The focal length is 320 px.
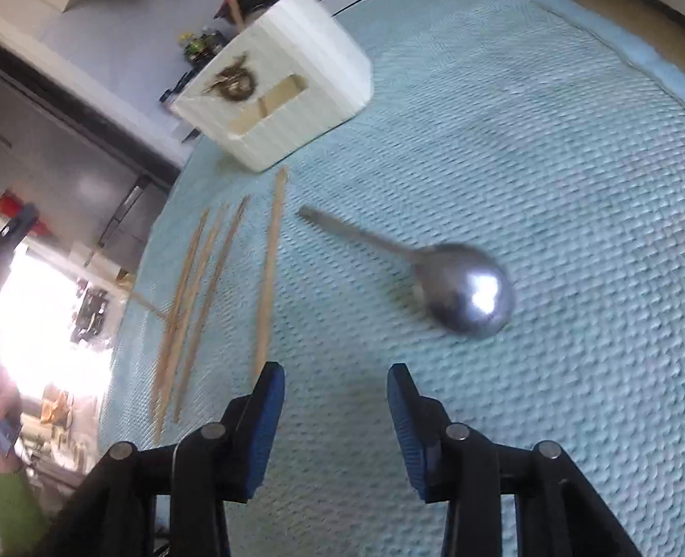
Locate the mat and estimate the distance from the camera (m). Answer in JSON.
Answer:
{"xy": [572, 187], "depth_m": 0.113}

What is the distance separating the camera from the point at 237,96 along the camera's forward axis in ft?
0.770

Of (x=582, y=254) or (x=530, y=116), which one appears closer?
(x=582, y=254)

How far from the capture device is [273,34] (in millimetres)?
187

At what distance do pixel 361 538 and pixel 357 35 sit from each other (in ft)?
1.850

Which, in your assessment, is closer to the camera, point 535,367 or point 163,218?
point 535,367

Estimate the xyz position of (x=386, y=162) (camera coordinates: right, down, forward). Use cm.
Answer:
(2.9, -7.7, 20.0)

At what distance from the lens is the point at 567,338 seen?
0.305 feet

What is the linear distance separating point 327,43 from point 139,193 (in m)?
1.080

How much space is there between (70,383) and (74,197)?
3.926 meters

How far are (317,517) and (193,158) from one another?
0.713 m

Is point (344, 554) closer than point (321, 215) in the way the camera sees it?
Yes

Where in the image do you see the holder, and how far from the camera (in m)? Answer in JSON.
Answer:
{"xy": [282, 83], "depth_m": 0.227}

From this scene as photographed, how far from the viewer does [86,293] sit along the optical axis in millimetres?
3825

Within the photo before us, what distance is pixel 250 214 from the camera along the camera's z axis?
288 mm

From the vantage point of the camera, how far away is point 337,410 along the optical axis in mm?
140

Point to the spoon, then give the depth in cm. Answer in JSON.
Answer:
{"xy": [443, 280], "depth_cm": 11.8}

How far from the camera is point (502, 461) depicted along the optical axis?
64 millimetres

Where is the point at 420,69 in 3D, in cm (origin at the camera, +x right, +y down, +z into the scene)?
(7.0, -18.6, 23.3)

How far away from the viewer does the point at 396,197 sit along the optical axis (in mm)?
181
